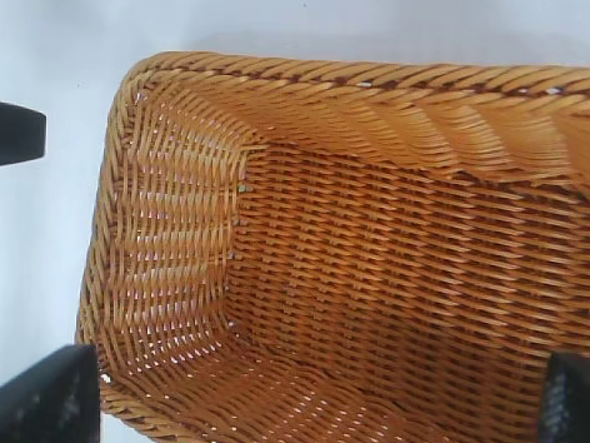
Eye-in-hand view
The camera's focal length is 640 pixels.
### How much distance separates the camera from the spot at (523,183)? A rough figure will do. Write numbers in words.
two hundred eighty-two millimetres

### Give the pixel coordinates of the bare basket floor.
(418,265)

### Does the spot at (516,71) lie beyond 160 millimetres of the camera?
yes

